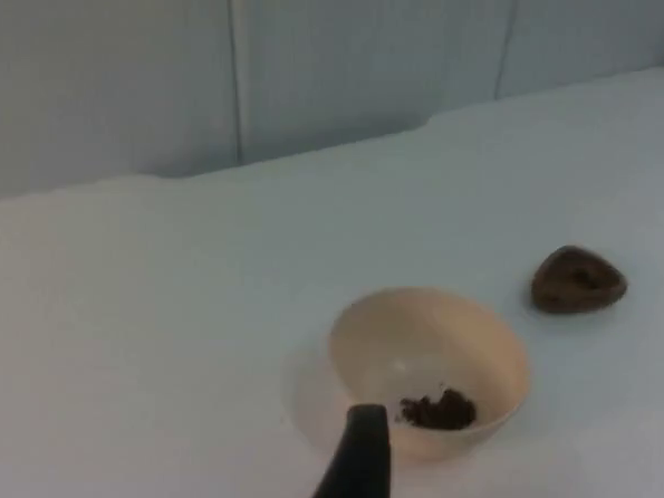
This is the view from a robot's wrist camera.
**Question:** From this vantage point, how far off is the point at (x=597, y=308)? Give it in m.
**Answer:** 0.639 meters

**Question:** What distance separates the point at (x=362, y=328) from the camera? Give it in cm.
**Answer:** 53.8 centimeters

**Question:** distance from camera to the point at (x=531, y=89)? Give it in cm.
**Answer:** 102.0 centimeters

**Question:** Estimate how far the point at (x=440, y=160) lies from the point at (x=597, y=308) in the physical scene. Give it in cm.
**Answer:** 29.3 centimeters

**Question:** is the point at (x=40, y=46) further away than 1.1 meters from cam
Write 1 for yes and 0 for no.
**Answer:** 0

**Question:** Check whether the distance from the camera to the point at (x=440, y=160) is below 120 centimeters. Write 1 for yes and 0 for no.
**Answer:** 1

